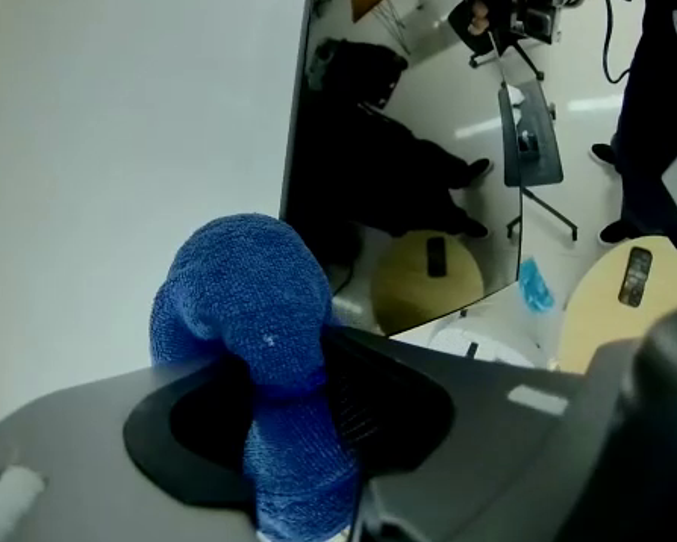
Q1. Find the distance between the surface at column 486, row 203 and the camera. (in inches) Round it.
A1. 57 inches

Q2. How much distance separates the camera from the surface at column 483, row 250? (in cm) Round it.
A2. 147 centimetres

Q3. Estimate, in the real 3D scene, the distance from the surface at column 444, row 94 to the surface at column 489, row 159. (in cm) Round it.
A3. 71 centimetres

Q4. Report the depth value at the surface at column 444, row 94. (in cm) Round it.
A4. 154 centimetres

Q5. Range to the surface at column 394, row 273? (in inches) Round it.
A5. 47 inches

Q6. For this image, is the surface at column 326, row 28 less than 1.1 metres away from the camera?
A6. no

